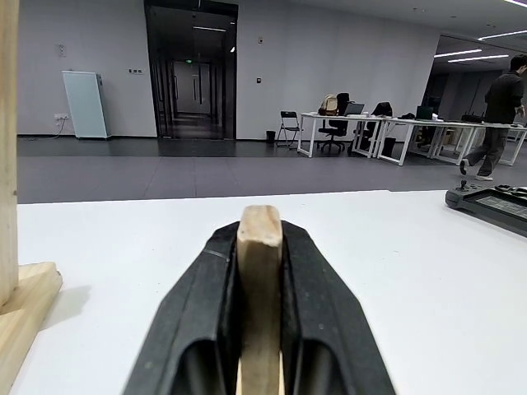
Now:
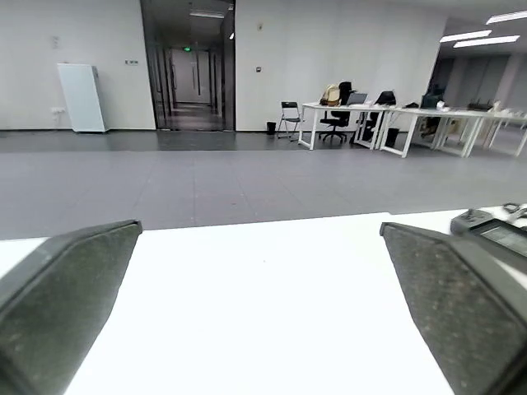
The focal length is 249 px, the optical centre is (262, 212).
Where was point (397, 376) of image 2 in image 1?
[399, 290]
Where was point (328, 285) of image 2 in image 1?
[333, 232]
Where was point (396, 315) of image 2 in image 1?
[397, 252]
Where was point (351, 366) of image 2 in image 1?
[356, 282]
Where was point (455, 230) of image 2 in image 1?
[450, 200]
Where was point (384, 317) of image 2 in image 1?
[386, 253]
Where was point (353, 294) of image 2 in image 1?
[356, 238]
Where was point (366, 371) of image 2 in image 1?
[371, 285]
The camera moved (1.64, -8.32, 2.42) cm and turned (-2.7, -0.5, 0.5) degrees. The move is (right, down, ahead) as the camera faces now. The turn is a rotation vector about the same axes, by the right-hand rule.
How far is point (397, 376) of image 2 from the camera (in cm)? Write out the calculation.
In image 1: (399, 290)
Lens distortion: small
Without the rotation = (399, 290) rotated by (2.7, 0.5, -0.5) degrees = (401, 276)
Parallax in y = 276 - 376 = -100 px
Pixels from centre = 276 - 212 = 64 px
Depth = (focal length * move down - pixels from centre * move ahead) / parallax = (249 * (-8.32) - 64 * 2.42) / (-100) = (-2071.68 - 154.88) / (-100) = -2226.56 / (-100) = 22.3 cm
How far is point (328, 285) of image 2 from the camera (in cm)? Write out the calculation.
In image 1: (333, 232)
Lens distortion: small
Without the rotation = (333, 232) rotated by (2.7, 0.5, -0.5) degrees = (335, 220)
Parallax in y = 220 - 285 = -65 px
Pixels from centre = 220 - 212 = 8 px
Depth = (focal length * move down - pixels from centre * move ahead) / parallax = (249 * (-8.32) - 8 * 2.42) / (-65) = (-2071.68 - 19.36) / (-65) = -2091.04 / (-65) = 32.2 cm
